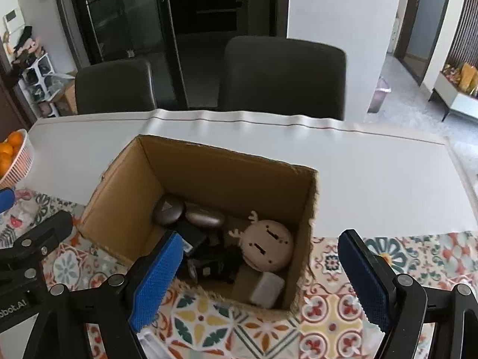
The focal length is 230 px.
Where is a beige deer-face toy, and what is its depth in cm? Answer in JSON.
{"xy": [268, 245], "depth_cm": 29.2}
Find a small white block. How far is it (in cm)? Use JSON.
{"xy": [267, 287], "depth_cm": 24.9}
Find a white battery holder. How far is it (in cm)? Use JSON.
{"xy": [156, 350], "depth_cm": 22.4}
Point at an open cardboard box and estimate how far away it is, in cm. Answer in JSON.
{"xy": [219, 168], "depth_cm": 27.3}
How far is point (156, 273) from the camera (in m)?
0.082
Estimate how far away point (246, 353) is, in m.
0.239
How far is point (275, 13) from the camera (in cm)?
105.2
